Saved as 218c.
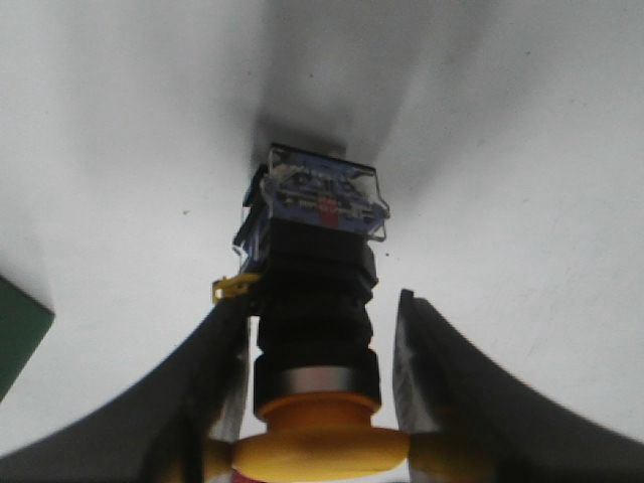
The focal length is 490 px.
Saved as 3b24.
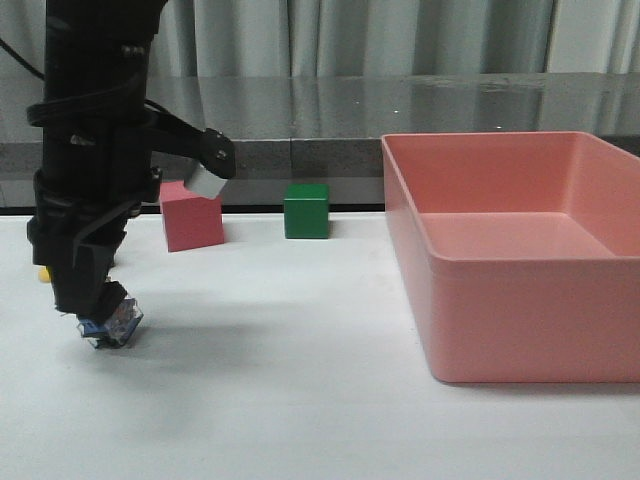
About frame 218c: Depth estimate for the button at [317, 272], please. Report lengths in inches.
4.5
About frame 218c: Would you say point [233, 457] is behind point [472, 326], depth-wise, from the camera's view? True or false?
False
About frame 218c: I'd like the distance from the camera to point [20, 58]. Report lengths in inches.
5.5
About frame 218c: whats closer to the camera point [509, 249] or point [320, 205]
point [320, 205]
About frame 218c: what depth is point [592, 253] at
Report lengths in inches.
6.5
